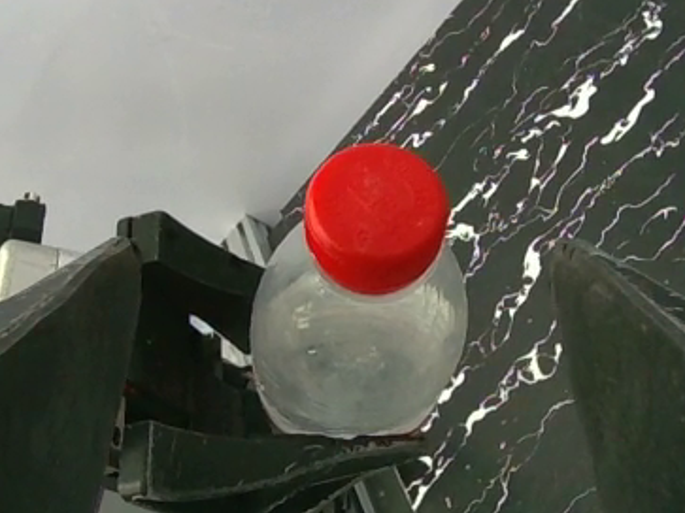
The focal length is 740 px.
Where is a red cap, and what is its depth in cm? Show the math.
Position in the image: (374, 217)
Edges: (377, 144), (377, 295)
Size in the image = 295 - 144 = 151 px
Real size ≈ 3.4 cm
Depth = focal length × real size / size in the image = 740 × 3.4 / 151 = 16.7 cm
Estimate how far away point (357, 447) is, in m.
0.267
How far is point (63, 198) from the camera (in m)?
0.799
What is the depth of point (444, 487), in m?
0.499
